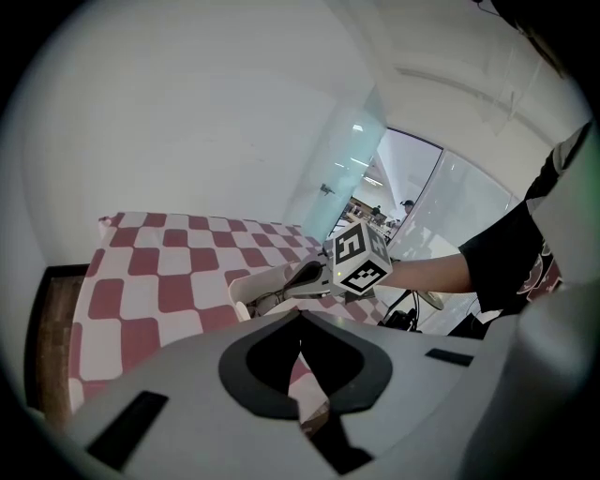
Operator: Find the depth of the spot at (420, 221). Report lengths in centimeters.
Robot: Approximately 153.2 centimeters.
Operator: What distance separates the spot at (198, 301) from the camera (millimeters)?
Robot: Roughly 219 millimeters from the viewpoint.
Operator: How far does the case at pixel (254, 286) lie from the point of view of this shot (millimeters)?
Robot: Somewhere near 285 millimeters.
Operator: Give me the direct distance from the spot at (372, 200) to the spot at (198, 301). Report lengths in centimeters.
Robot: Just about 349.5 centimeters.
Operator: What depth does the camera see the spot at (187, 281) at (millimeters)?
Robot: The camera is 239 millimeters from the spot at (187, 281).
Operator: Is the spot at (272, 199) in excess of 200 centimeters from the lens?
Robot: nope
